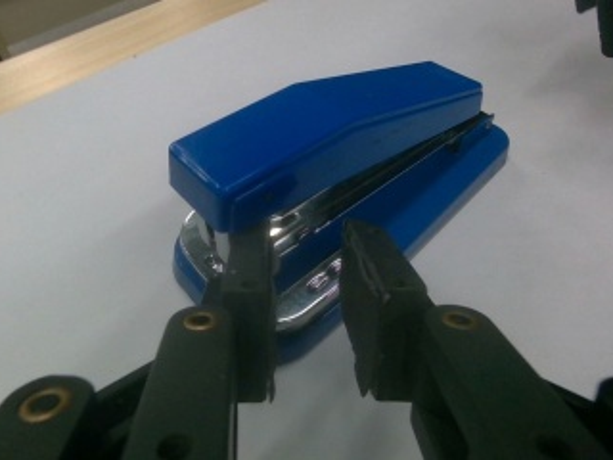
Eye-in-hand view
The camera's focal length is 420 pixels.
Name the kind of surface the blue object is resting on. A plain white surface
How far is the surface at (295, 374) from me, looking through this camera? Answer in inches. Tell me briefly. About 4.7 in.
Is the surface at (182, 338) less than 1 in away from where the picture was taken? no
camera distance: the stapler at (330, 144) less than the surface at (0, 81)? yes
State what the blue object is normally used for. Fastening sheets of paper together
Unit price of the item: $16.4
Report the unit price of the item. $16.4
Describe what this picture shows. A blue stapler lies on a white surface, with the dark jaws of a gripper in front of it.
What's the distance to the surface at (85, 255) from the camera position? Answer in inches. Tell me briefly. 5.5 in or so.
